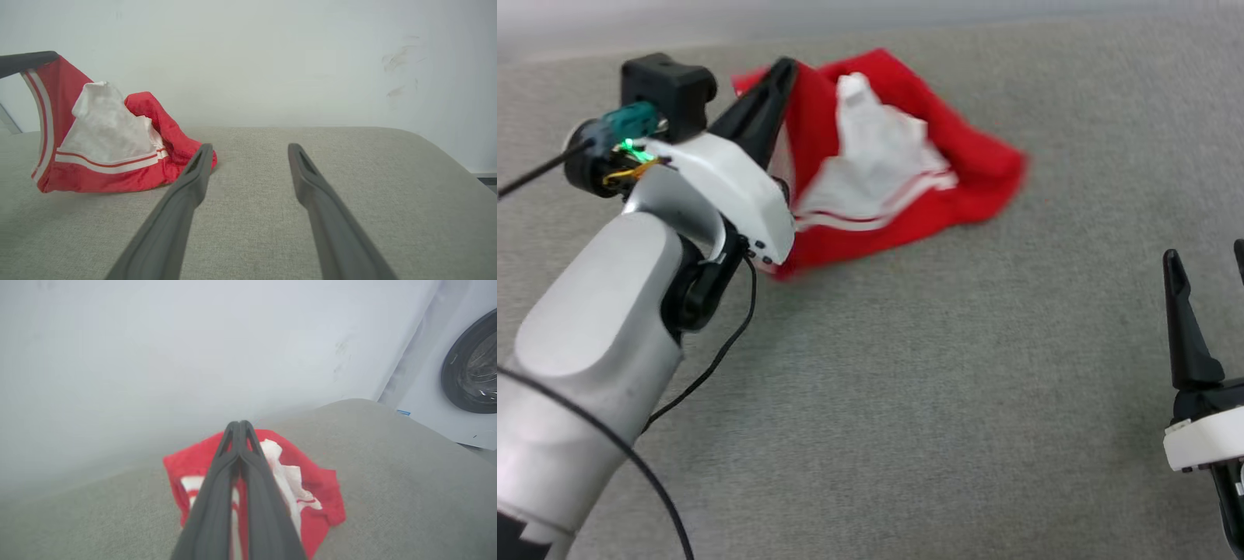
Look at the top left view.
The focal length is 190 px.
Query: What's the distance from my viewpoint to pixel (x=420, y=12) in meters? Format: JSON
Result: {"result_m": 0.423}
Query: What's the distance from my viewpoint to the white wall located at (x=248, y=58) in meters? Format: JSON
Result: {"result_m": 0.511}
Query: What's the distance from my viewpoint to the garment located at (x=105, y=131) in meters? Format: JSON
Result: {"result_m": 0.234}
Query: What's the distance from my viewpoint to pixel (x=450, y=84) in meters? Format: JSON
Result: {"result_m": 0.500}
